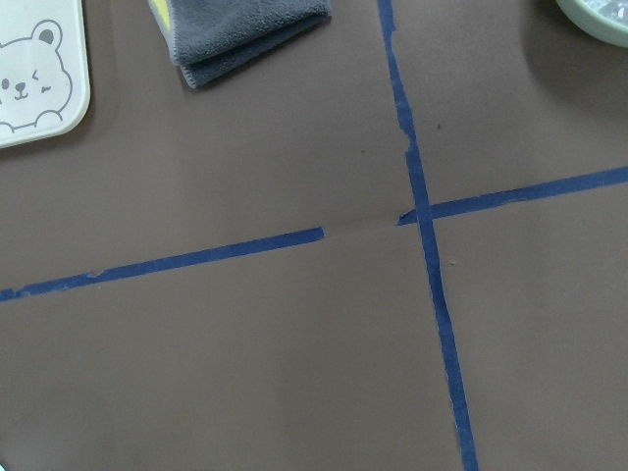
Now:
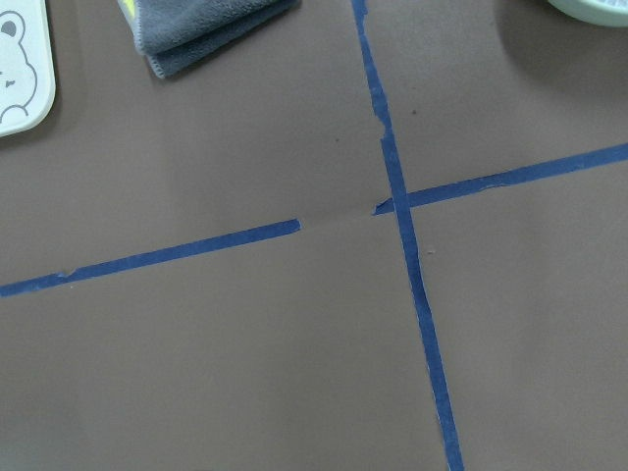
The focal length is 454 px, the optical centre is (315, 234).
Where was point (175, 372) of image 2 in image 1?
[197, 373]
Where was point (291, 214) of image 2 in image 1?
[315, 222]
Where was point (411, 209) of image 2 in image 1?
[434, 221]
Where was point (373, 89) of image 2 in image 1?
[399, 103]
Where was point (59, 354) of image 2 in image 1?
[84, 352]
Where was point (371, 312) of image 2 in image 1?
[392, 320]
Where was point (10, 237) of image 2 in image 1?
[40, 238]
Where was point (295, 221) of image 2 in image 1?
[320, 229]
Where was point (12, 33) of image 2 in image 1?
[49, 41]
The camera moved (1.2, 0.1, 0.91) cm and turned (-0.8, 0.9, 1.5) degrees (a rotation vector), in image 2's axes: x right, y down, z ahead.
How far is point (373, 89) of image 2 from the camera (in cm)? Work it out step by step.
Match in image 1: (399, 103)
Lens distortion: small
Without the rotation = (399, 103) rotated by (0.8, -0.9, -1.5) degrees = (388, 94)
Shift in x = 388 − 373 = 15 px
Pixels from centre = 388 − 315 = 73 px
Depth = (focal length × move right − pixels from centre × move ahead) / shift = (454 × 1.2 − 73 × 0.91) / 15 = (544.8 − 66.43) / 15 = 478.37 / 15 = 31.9 cm
